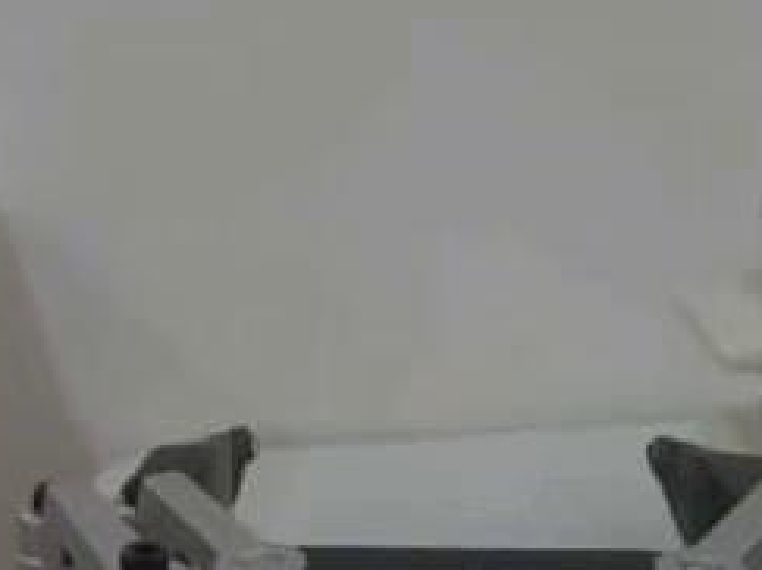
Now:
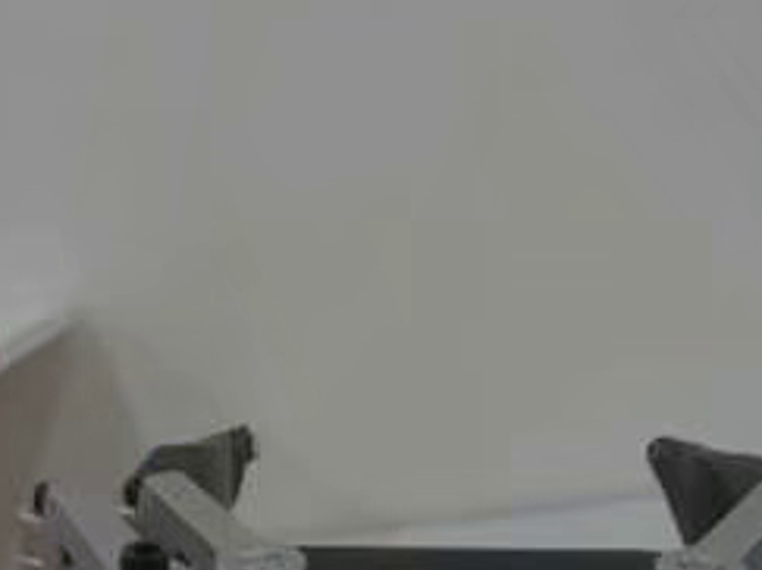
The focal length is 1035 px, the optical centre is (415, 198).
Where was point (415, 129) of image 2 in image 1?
[341, 50]
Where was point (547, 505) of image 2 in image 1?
[446, 428]
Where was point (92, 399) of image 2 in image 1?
out of view
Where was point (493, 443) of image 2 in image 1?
[399, 365]
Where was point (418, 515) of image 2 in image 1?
[320, 431]
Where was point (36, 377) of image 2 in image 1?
out of view
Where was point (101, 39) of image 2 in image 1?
out of view
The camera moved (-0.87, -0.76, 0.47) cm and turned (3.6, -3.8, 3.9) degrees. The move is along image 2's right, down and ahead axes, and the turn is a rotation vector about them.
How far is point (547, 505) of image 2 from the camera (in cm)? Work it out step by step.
Same point in image 1: (446, 428)
Lens distortion: small
Corrected for the turn = (446, 428) rotated by (-3.6, 3.8, -3.9) degrees = (534, 493)
Parallax in x = 534 − 547 = -13 px
Pixels from centre = 534 − 415 = 119 px
Depth = (focal length × move right − pixels from centre × move ahead) ÷ parallax = (1035 × (-0.87) − 119 × 0.47) ÷ (-13) = (-900.45 − 55.93) ÷ (-13) = -956.38 ÷ (-13) = 73.6 cm
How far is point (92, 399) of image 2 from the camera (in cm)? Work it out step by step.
Same point in image 1: out of view, so can't triangulate
Depth ≈ 79.2 cm
